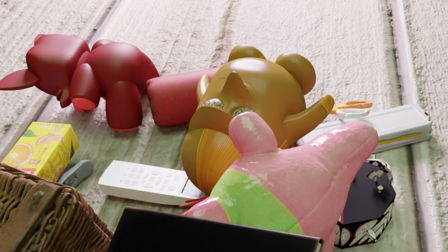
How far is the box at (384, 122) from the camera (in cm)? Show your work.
Opposite edges: (299, 145), (430, 116)
True size ~ 19.3 cm
Apparent size = sqrt((430 - 299)**2 + (145 - 116)**2) = 134 px
Focal length ~ 510 px
Depth = focal length * true size / apparent size = 510 * 19.3 / 134 = 73.5 cm
